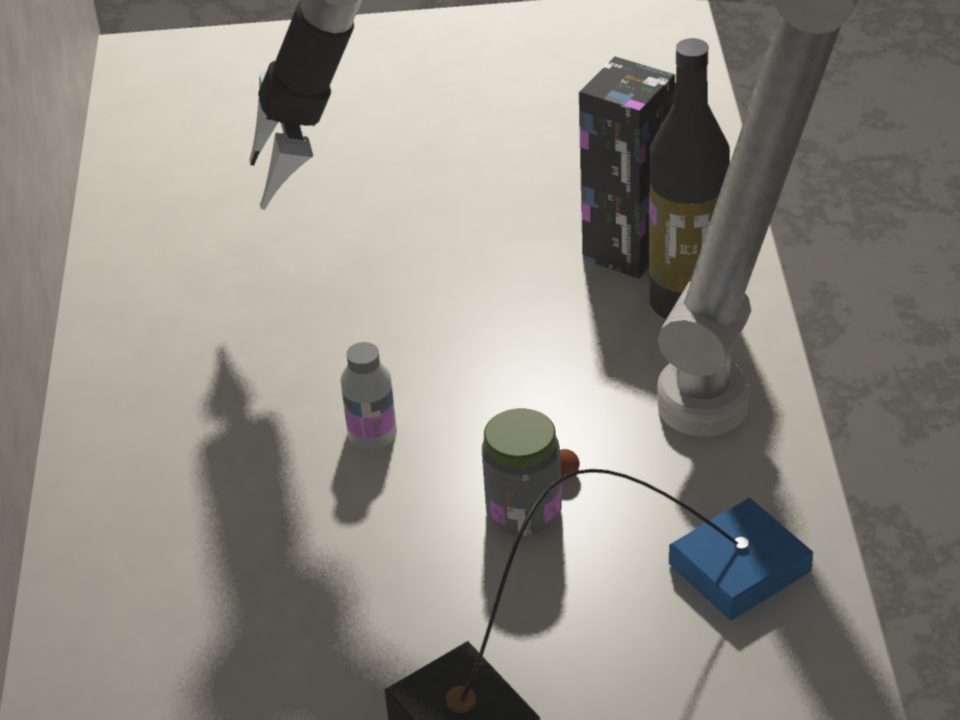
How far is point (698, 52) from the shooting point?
1.82m

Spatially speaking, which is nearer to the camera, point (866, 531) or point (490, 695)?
point (490, 695)

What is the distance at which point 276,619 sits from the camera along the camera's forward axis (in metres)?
1.74

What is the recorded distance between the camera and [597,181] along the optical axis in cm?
200.4

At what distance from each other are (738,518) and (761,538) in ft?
0.10

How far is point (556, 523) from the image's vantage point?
1.81m

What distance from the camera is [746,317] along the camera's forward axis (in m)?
1.84

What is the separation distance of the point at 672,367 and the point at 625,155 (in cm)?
21.9

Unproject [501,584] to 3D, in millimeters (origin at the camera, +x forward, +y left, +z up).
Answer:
(1455, -16, -163)

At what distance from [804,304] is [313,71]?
1.41 m

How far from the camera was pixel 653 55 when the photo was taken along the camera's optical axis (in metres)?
2.36

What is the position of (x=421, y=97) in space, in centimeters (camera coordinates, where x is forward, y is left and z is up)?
(232.1, 6.8, 30.4)

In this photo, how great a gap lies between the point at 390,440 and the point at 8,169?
17.32 inches

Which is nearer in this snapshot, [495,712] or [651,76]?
[495,712]

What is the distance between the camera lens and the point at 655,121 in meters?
1.96

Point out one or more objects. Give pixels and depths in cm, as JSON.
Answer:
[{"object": "jar", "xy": [521, 470], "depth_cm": 174.0}]

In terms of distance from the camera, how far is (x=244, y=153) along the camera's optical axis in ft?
7.40

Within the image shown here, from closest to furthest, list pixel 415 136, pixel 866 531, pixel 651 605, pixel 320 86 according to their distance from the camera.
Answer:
pixel 651 605, pixel 320 86, pixel 415 136, pixel 866 531
